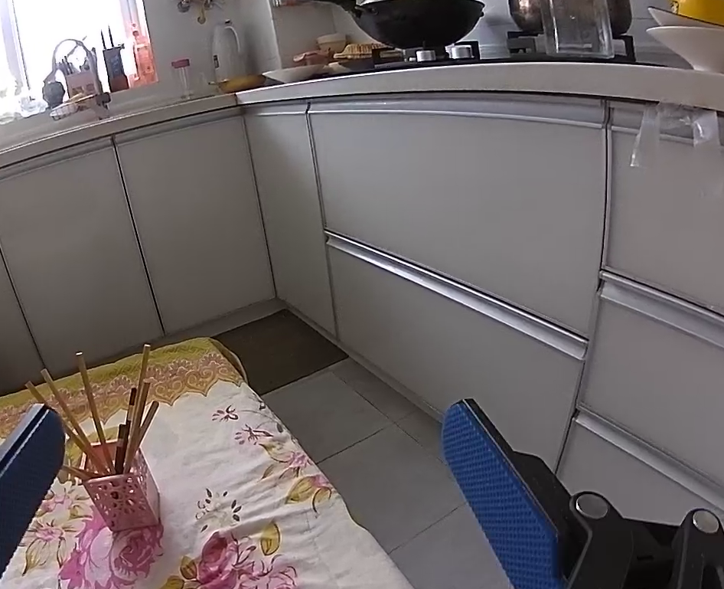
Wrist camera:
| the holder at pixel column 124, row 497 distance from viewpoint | 0.471 m |
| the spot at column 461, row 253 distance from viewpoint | 0.798 m |
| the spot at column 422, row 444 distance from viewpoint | 1.040 m |
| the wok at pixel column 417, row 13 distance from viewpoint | 0.898 m |
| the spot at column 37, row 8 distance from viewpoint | 1.290 m |
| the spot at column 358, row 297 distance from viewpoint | 1.143 m |
